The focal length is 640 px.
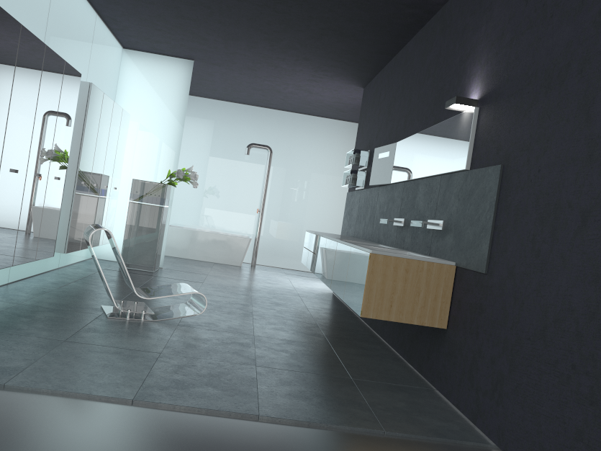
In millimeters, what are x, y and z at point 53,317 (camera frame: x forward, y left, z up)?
(5941, 2296, -853)

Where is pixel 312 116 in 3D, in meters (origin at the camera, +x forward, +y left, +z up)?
(15.47, -0.30, 2.65)

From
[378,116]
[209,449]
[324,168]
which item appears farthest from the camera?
[324,168]

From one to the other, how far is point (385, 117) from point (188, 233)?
634 cm

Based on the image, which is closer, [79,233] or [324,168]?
[79,233]

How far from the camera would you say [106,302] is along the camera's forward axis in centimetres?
716

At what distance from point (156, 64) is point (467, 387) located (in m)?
8.68

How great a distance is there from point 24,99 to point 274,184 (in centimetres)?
969

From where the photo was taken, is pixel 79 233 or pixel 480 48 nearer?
pixel 480 48

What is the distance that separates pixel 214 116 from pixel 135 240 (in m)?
5.50

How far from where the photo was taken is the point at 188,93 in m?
11.4

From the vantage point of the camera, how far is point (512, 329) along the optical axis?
13.4 feet

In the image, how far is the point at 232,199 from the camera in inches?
604

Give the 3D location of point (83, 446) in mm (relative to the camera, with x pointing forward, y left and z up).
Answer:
(3154, 1071, -1087)

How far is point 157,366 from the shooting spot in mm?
4779

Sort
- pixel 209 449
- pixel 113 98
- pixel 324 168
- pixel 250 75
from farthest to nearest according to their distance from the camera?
pixel 324 168 → pixel 250 75 → pixel 113 98 → pixel 209 449

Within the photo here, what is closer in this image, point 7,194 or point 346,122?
point 7,194

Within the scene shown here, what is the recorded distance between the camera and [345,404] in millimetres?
4523

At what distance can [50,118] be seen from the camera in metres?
6.76

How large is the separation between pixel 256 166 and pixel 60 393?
1176 cm

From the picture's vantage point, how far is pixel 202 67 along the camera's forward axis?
1195cm

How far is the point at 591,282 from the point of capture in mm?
3274

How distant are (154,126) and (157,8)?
305 cm
